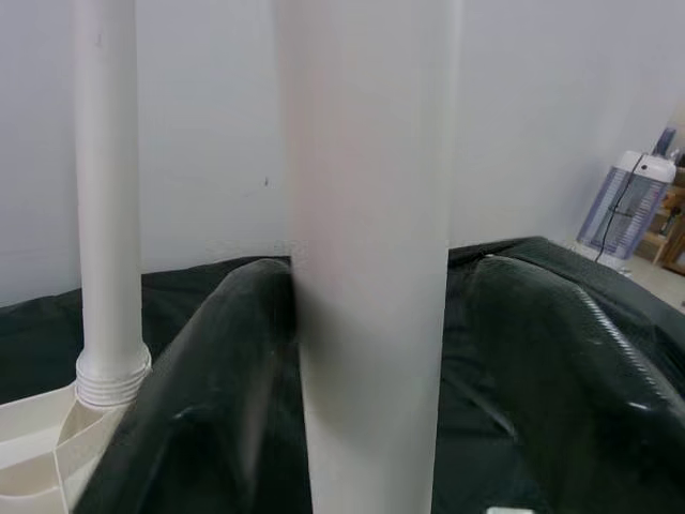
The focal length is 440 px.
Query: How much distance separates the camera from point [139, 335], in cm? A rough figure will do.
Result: Around 34 cm.
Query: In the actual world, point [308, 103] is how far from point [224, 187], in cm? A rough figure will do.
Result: Around 57 cm.
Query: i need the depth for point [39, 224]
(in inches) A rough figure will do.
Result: Around 19 in.
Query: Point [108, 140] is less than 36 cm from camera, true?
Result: Yes.
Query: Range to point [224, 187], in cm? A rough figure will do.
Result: Around 61 cm.
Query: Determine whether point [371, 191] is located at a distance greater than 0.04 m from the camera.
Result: Yes.
